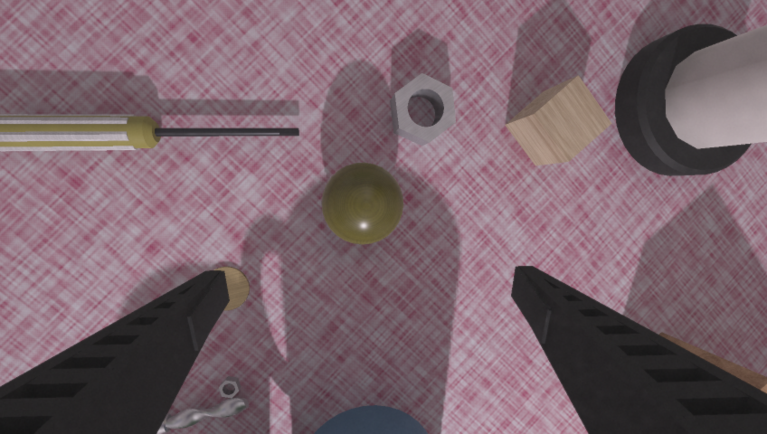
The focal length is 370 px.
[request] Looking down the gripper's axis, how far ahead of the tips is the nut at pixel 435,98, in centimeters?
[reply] Approx. 12.2 cm.
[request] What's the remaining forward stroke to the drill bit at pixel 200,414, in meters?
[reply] Approx. 0.061 m.
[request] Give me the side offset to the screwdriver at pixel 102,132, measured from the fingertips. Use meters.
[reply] Left: 0.129 m.
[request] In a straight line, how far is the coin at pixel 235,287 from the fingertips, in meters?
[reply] Approx. 0.129 m.
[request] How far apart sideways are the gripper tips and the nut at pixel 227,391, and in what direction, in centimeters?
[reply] Left: 8.3 cm.
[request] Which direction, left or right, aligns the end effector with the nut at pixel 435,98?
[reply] Right.
